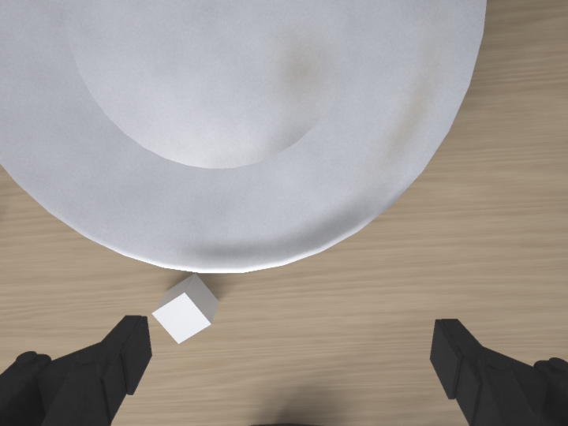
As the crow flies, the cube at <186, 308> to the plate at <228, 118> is 3.7 in.
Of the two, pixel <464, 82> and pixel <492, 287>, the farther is pixel <492, 287>.
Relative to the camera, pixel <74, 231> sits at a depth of 8.4 in.
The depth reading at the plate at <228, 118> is 7.4 in.
